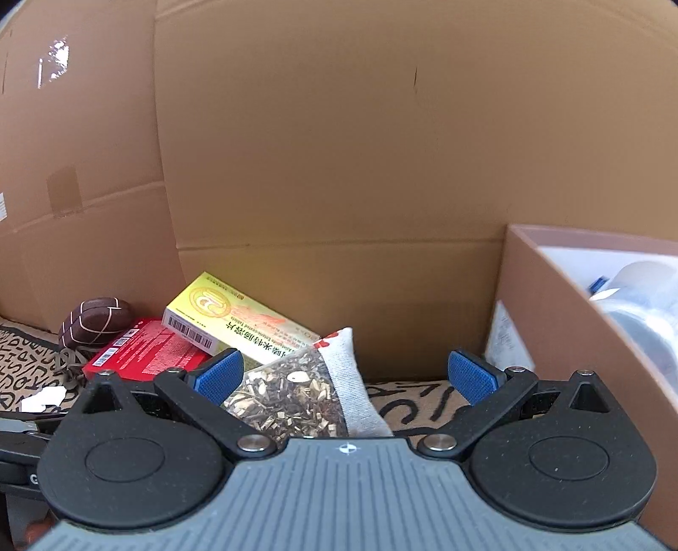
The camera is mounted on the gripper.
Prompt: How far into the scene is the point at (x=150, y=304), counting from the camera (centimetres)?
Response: 28.3 cm

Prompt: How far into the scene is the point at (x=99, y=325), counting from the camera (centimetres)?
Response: 23.0 cm

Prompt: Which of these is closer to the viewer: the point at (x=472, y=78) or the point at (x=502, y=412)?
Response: the point at (x=502, y=412)

